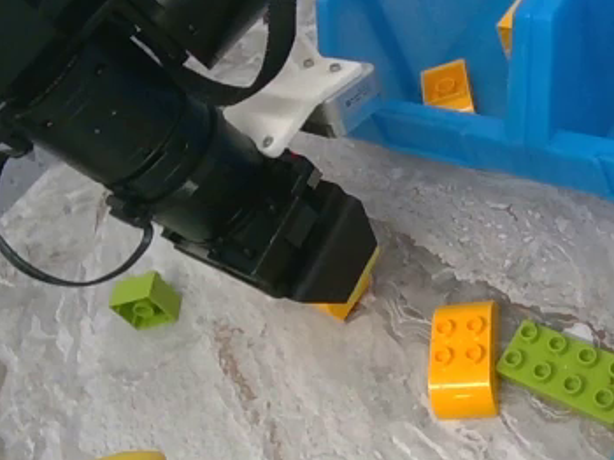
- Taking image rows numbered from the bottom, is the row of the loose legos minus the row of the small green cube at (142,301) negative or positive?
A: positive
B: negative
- B
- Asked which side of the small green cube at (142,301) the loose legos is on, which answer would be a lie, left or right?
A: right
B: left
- B
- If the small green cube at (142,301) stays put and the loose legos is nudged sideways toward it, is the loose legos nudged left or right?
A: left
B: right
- A
